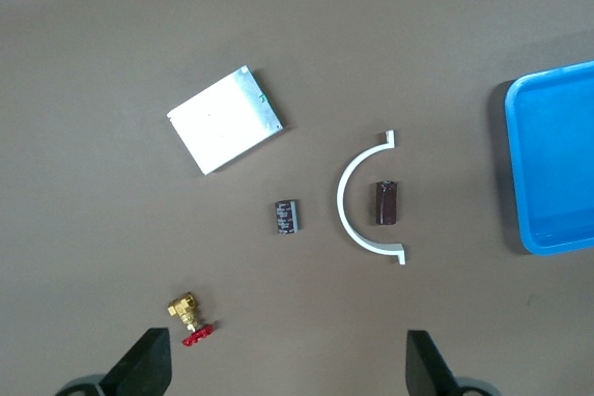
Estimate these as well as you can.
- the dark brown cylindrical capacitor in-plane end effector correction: 116 mm right, then 40 mm up
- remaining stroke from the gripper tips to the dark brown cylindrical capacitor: 421 mm
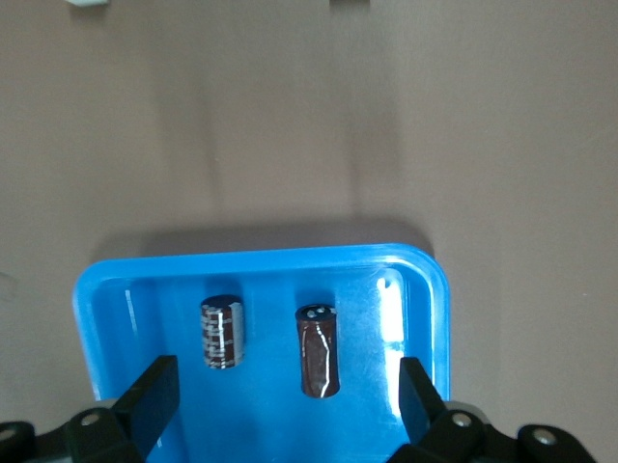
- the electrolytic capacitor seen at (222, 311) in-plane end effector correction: 52 mm left, then 2 mm up
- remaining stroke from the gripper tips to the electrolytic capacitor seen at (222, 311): 95 mm
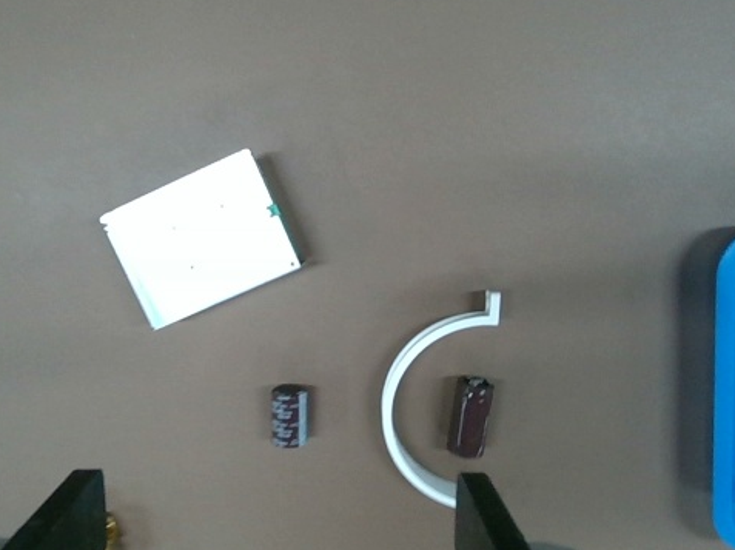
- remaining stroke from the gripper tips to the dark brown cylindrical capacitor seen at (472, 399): 306 mm
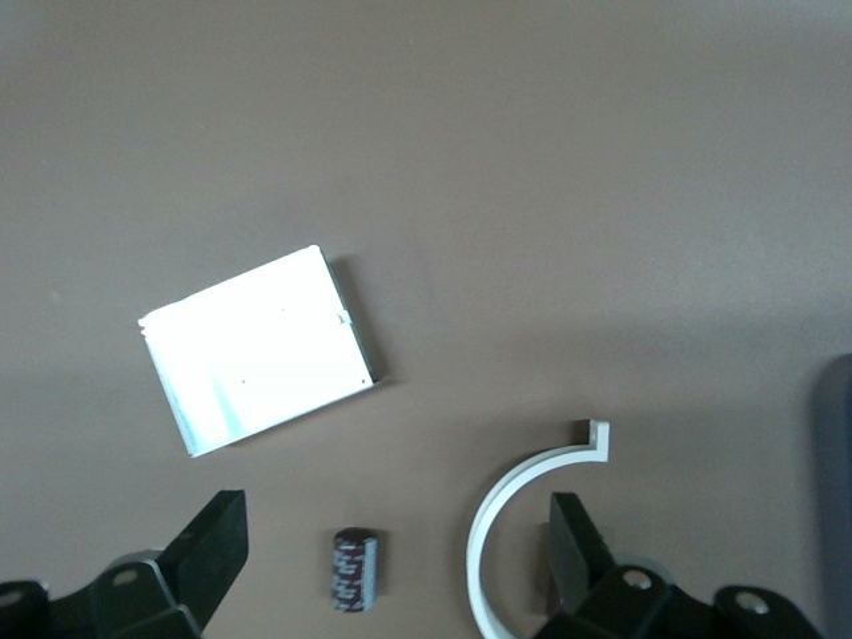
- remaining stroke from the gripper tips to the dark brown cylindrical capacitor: 168 mm
